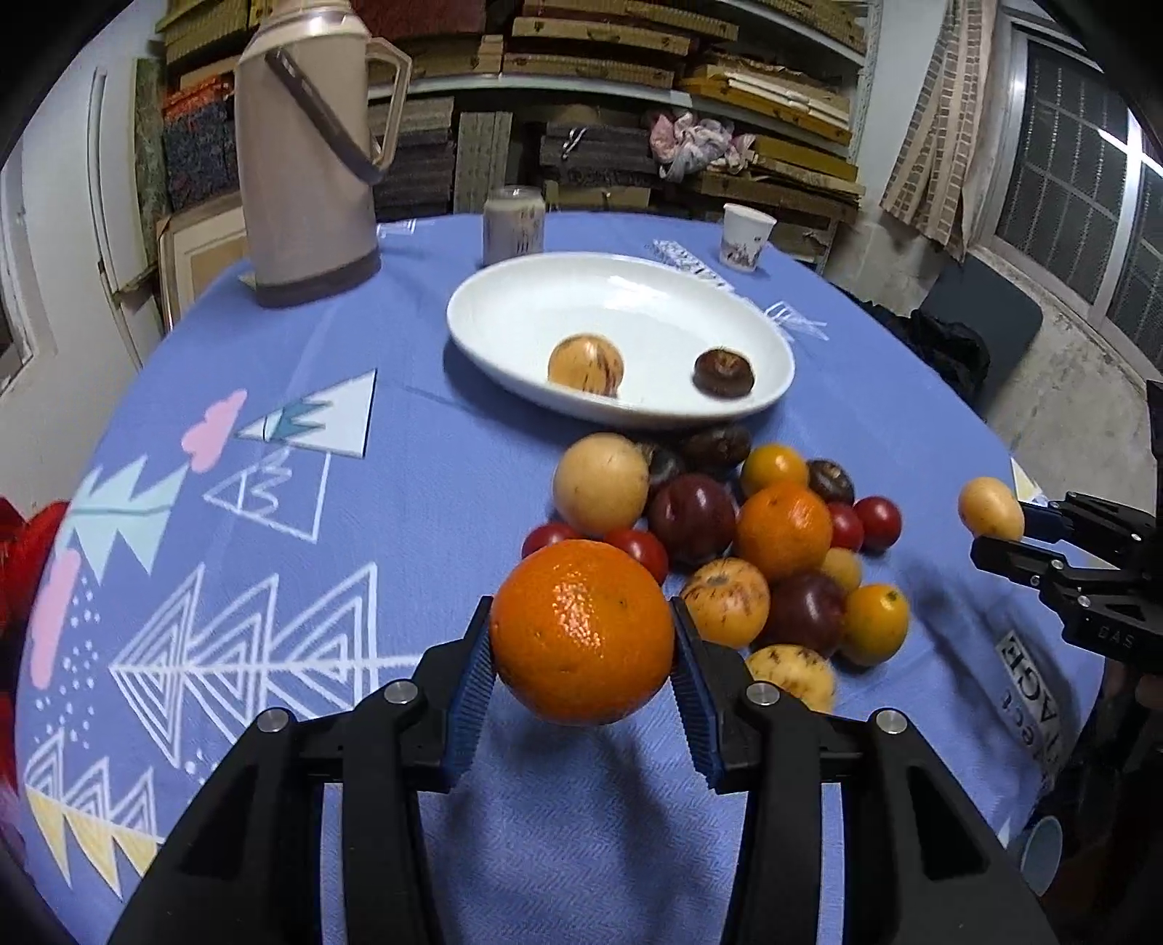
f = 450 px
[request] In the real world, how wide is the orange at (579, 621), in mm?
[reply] 43
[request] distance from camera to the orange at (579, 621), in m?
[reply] 0.092
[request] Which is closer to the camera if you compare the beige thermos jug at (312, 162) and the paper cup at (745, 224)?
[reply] beige thermos jug
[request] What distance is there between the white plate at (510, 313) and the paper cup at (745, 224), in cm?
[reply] 36.2
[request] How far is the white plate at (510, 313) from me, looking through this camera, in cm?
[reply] 33.5
